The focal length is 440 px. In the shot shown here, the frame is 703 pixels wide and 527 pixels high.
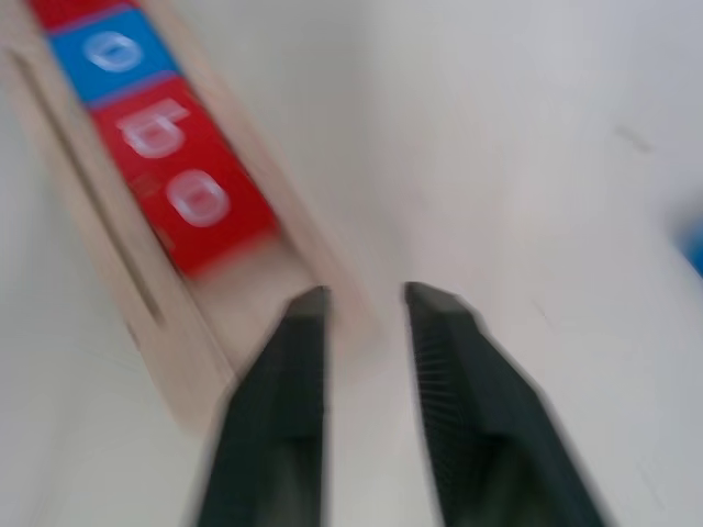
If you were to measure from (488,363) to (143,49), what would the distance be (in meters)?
0.137

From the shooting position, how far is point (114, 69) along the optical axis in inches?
5.16

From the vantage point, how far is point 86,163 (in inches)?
4.87

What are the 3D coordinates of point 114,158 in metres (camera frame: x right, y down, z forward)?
(-0.066, -0.030, 0.123)

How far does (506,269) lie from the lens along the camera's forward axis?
0.484ft

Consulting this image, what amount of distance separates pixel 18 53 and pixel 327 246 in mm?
113

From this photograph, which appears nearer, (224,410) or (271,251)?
(224,410)

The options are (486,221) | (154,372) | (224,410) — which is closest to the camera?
(224,410)

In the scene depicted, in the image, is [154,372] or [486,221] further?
[486,221]

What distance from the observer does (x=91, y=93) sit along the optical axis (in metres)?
0.128

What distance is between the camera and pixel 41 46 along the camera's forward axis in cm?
13.3

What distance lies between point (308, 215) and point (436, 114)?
0.073 meters

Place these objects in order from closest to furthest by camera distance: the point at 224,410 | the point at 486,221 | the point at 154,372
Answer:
1. the point at 224,410
2. the point at 154,372
3. the point at 486,221

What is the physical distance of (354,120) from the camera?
0.162m

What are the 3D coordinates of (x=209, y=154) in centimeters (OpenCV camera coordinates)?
(-3.9, -3.1, 12.5)

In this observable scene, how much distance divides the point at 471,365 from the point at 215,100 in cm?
11.2

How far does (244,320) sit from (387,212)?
0.200ft

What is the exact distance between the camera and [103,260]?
0.387 ft

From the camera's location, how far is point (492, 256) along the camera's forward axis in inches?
5.86

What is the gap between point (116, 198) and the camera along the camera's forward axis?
0.121 metres

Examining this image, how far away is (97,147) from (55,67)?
0.105ft

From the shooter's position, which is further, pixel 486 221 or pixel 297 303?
pixel 486 221

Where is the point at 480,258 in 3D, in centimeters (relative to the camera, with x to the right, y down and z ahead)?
(4.7, -0.1, 14.8)
